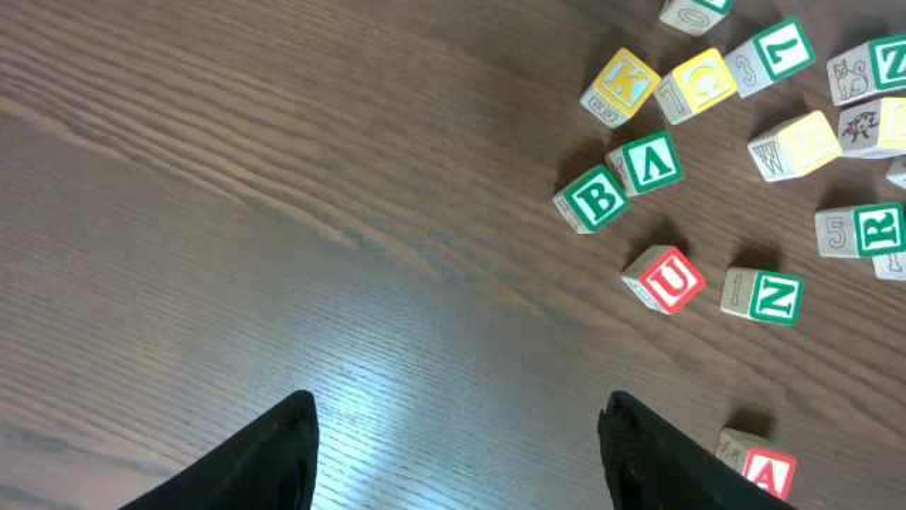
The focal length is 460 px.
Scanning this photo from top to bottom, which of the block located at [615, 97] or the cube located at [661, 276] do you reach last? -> the cube
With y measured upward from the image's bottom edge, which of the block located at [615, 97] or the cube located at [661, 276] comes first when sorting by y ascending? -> the cube
